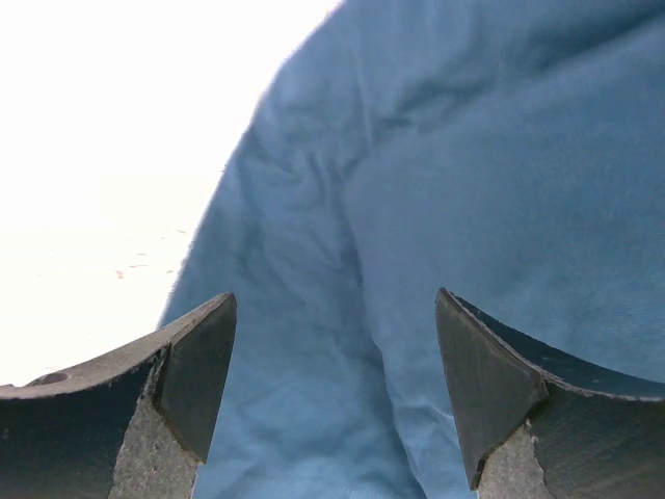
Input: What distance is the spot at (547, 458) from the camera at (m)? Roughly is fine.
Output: 0.07 m
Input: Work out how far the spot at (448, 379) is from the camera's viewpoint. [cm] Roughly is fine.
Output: 13 cm
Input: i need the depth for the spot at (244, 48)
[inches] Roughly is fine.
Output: 11 in
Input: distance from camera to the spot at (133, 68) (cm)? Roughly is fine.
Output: 26 cm
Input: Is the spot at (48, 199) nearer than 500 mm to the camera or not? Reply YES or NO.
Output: YES
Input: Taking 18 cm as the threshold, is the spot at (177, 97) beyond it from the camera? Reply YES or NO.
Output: YES
